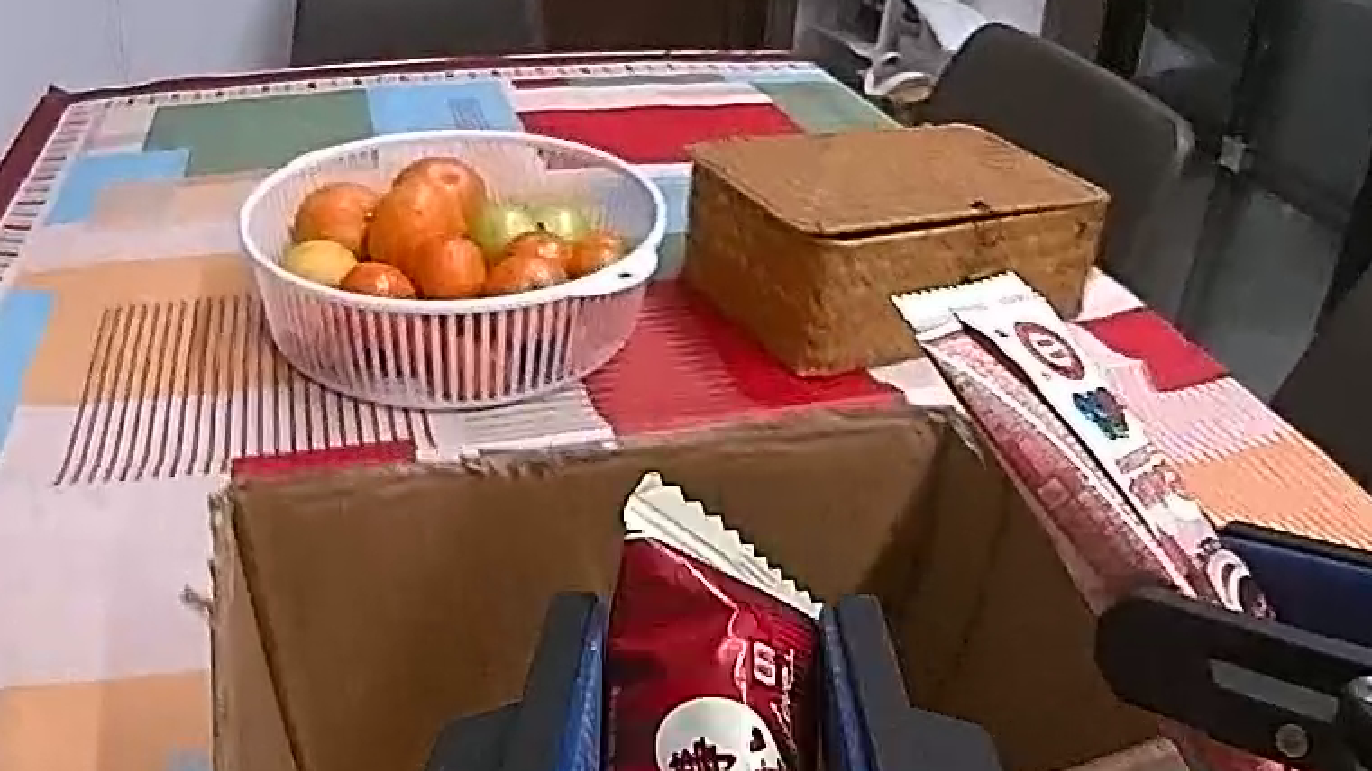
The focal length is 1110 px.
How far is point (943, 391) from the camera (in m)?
0.643
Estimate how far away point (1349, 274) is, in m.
1.503
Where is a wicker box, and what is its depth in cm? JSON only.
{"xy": [810, 233], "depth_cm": 60.7}
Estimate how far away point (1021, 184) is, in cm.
70.4
